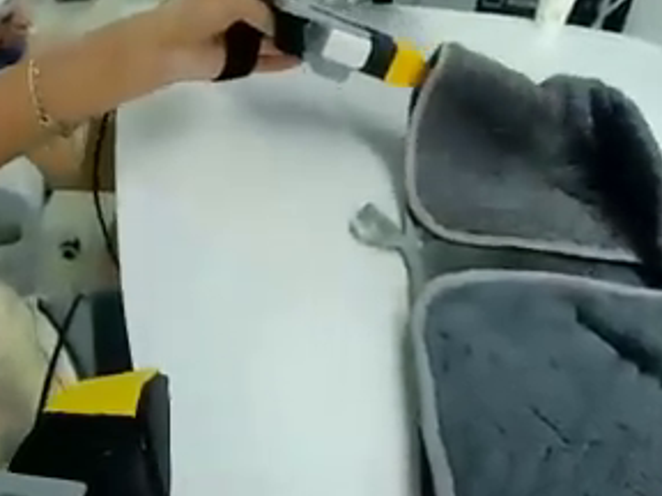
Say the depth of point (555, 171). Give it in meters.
0.332 m
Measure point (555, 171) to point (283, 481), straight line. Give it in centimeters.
28.4 cm
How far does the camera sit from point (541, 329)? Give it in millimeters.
231 mm
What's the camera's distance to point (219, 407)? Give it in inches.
7.8 in
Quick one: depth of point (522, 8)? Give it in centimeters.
206.2 cm
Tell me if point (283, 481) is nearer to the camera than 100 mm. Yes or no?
No
